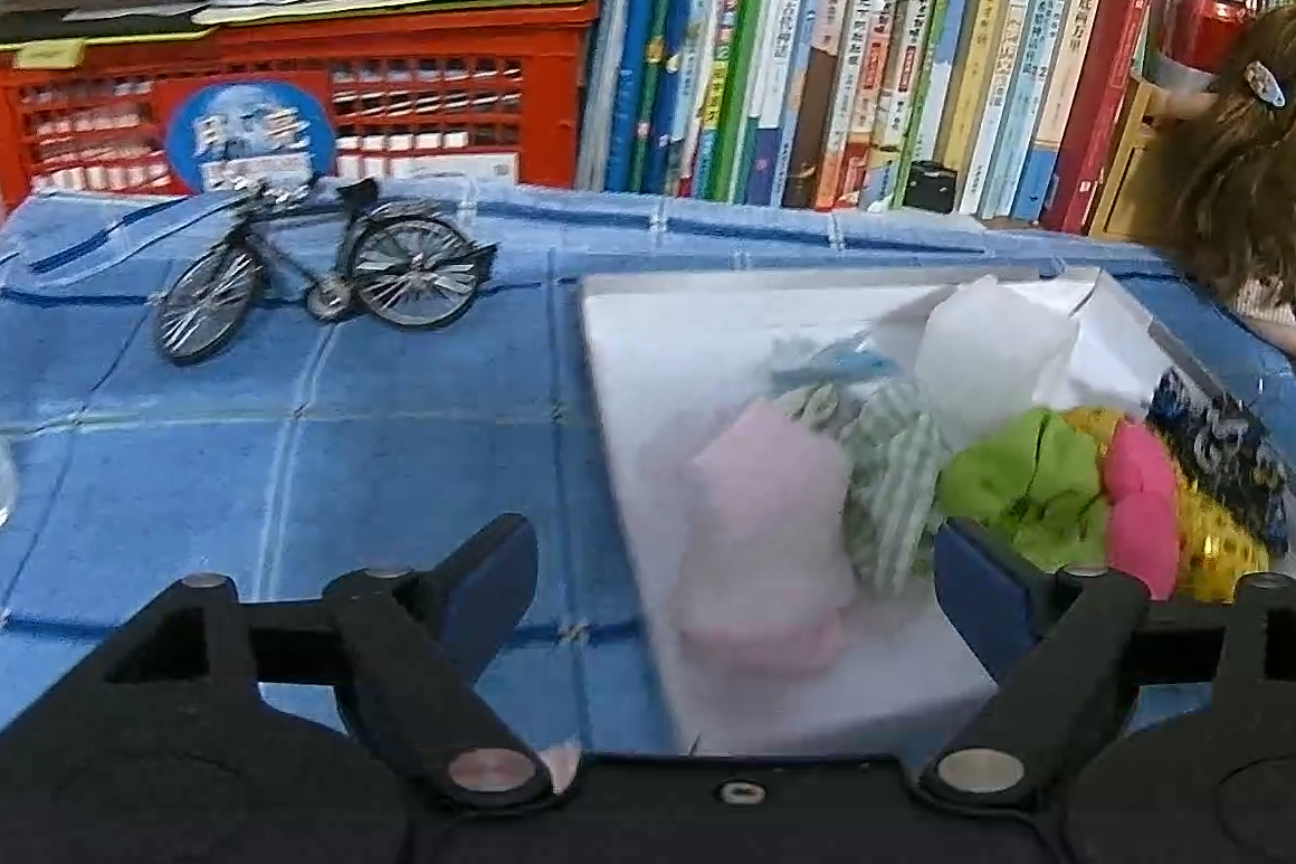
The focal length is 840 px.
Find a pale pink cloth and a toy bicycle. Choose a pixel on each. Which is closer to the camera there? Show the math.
Pale pink cloth: pixel (768, 582), depth ≈ 23.4 cm
Toy bicycle: pixel (408, 271), depth ≈ 38.7 cm
Compare the depths: 23.4 < 38.7
Closer to the camera: pale pink cloth
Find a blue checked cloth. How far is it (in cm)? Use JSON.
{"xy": [289, 462], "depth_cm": 28.9}
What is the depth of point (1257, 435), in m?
0.294
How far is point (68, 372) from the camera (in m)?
0.298
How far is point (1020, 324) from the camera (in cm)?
36.8
